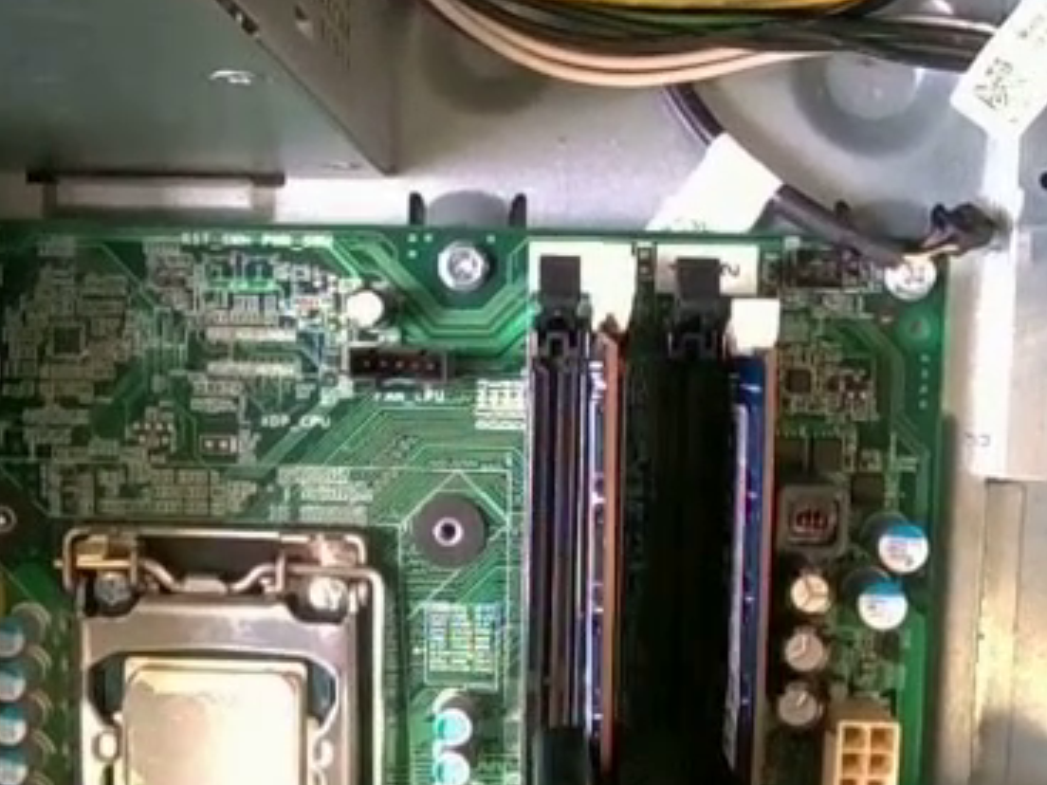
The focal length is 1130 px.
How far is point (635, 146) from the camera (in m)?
0.188
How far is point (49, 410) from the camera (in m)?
0.185
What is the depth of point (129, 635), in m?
0.184
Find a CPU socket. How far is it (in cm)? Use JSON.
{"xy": [223, 681], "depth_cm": 18.4}
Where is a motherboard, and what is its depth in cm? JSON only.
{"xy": [72, 570], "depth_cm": 18.5}
